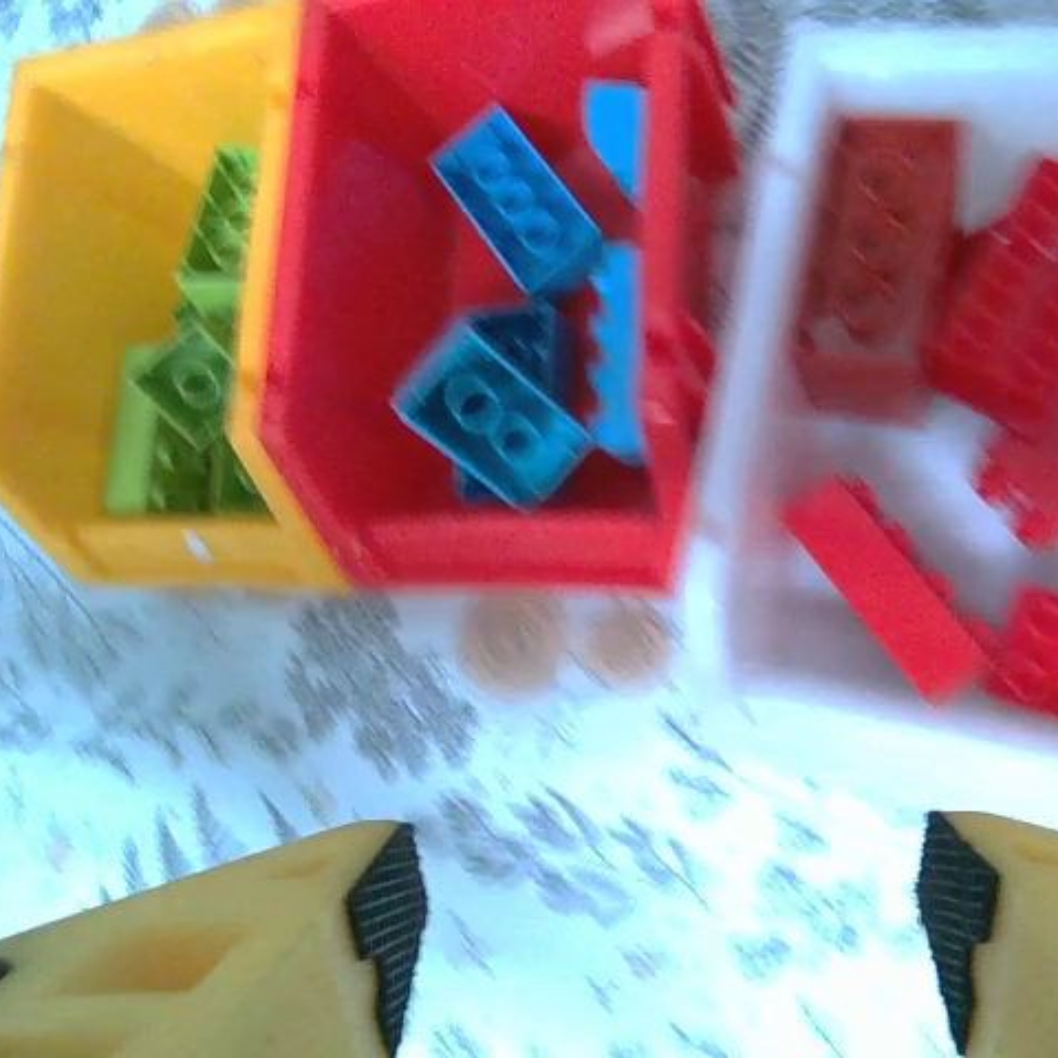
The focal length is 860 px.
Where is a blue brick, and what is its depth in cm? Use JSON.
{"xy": [490, 166], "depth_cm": 29.0}
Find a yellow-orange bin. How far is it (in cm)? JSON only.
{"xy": [117, 122], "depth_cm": 30.5}
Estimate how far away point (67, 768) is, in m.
0.341
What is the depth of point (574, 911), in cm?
27.1
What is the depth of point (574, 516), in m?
0.242
